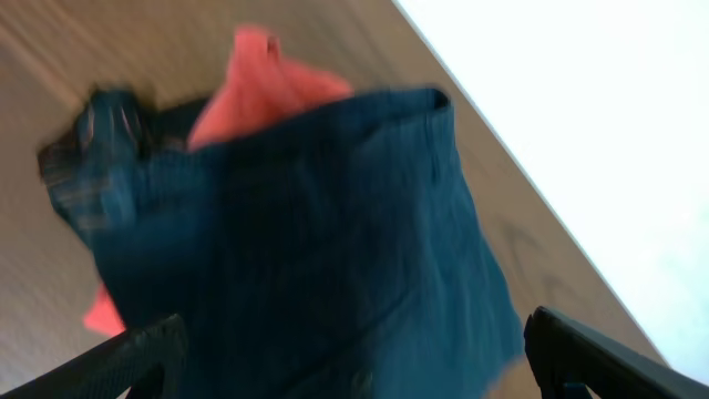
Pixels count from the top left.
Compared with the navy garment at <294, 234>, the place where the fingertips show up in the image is lower.
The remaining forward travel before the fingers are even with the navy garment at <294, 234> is 10 cm.
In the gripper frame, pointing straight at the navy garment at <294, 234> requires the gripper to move down.
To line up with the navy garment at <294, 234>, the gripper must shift left.
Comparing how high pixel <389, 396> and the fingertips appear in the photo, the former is lower.
